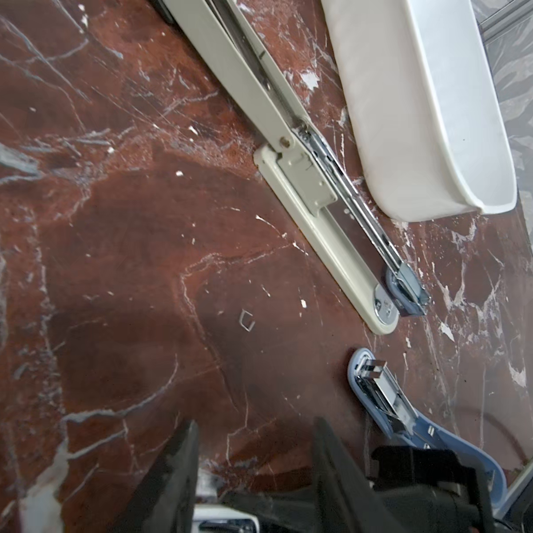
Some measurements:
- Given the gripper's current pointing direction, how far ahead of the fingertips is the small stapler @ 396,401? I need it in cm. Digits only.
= 6.9
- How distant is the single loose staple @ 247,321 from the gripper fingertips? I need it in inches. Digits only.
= 2.6
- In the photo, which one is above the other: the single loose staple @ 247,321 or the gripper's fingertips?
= the single loose staple @ 247,321
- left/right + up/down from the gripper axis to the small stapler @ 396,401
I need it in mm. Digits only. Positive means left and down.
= [-91, 68]
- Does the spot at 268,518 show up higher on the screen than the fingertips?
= no
